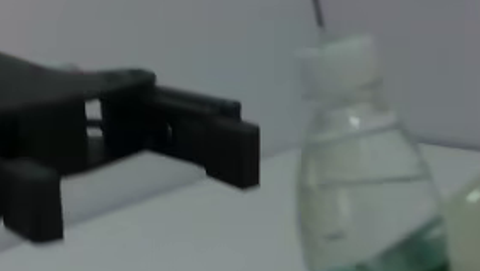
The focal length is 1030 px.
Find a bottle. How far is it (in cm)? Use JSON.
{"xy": [373, 237], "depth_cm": 40.4}
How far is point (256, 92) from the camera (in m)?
1.00
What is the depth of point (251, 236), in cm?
77.8
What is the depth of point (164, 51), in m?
0.95
